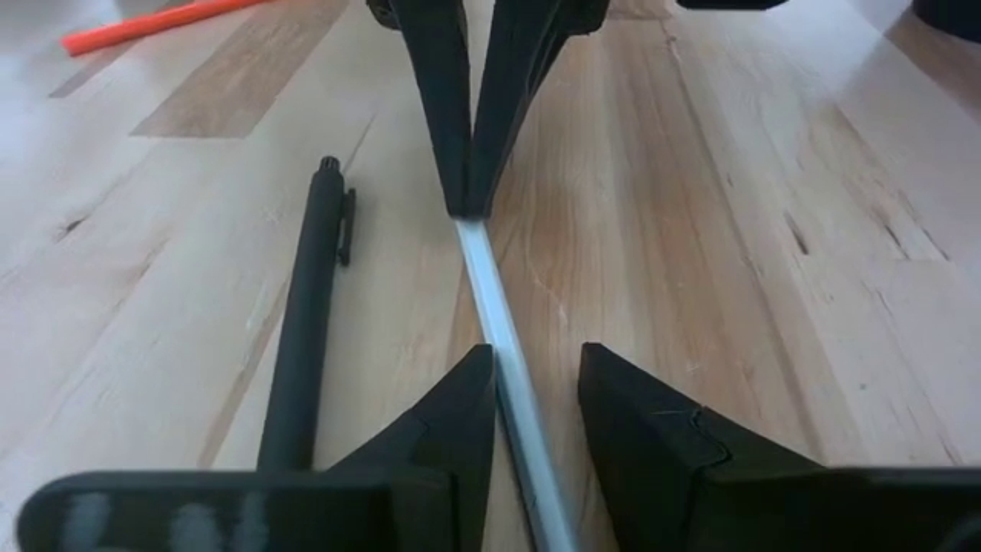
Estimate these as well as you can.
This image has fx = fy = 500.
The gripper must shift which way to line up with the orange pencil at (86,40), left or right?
left
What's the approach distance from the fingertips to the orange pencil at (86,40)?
approx. 130 millimeters
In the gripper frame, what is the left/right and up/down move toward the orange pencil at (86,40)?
left: 179 millimeters, up: 76 millimeters
